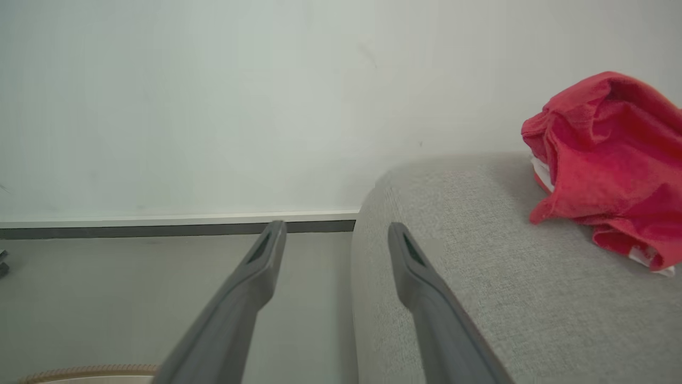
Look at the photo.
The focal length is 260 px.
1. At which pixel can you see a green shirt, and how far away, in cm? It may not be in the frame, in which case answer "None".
None
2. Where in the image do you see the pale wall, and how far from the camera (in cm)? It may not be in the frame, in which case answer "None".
[213, 107], 51.1 cm
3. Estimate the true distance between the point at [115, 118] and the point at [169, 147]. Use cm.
11.1
